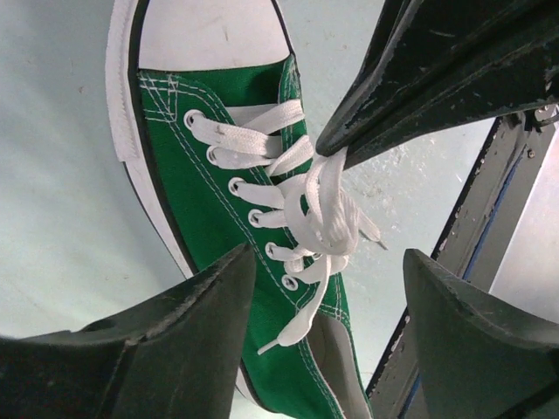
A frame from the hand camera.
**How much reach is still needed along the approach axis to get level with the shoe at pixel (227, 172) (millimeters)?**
41 mm.

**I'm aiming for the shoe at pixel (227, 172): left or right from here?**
Left.

